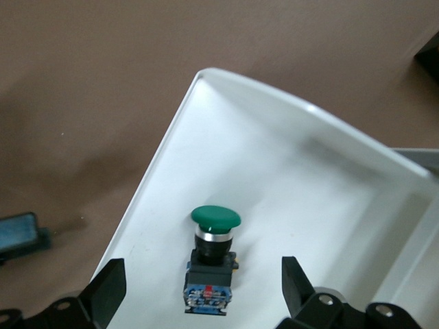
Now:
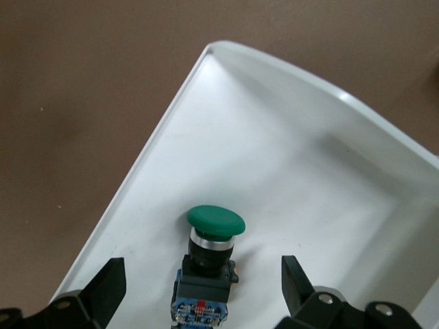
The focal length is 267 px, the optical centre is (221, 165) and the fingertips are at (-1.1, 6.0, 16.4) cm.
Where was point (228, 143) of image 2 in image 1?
[223, 151]
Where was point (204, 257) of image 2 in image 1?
[208, 248]
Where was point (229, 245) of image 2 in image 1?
[228, 236]
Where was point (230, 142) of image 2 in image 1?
[224, 151]
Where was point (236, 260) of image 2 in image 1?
[237, 252]
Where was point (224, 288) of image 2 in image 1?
[227, 274]
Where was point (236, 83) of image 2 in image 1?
[226, 101]
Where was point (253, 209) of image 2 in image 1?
[249, 206]
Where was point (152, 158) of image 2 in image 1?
[159, 169]
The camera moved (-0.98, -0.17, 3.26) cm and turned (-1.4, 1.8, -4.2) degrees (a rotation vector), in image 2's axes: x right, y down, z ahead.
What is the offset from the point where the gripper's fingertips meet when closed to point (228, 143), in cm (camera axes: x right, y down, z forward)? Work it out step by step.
Match in image 1: (223, 151)
Lens distortion: small, but the parallax is too slight for a reliable depth
Estimated depth ≈ 18.8 cm
Right of the camera = (x - centre x) · depth / focal length = (228 - 221) · 18.8 / 267 = 0.5 cm
Down from the camera = (y - centre y) · depth / focal length = (143 - 165) · 18.8 / 267 = -1.5 cm
From the fingertips = (right, down, depth) - fingertips = (0.5, -1.5, 18.8) - (-1.1, 6.0, 16.4) = (1.6, -7.5, 2.4) cm
Would closing now pinch that exact spot? no
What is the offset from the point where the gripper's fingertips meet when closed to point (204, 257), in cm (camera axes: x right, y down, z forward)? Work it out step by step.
Match in image 1: (208, 248)
Lens distortion: small
Without the rotation = (208, 248) rotated by (1.4, -1.8, 4.2) degrees = (194, 240)
Disparity in y = 240 - 257 = -17 px
Pixels from centre = 240 - 165 = 75 px
Depth = (focal length · move down - pixels from centre · move ahead) / disparity = (267 · (-0.17) - 75 · 3.26) / (-17) = (-45.39 - 244.5) / (-17) = -289.89 / (-17) = 17.1 cm
Right of the camera = (x - centre x) · depth / focal length = (204 - 221) · 17.1 / 267 = -1.1 cm
Down from the camera = (y - centre y) · depth / focal length = (257 - 165) · 17.1 / 267 = 5.9 cm
From the fingertips = (right, down, depth) - fingertips = (-1.1, 5.9, 17.1) - (-1.1, 6.0, 16.4) = (0.0, -0.1, 0.7) cm
Would closing now pinch that exact spot? maybe
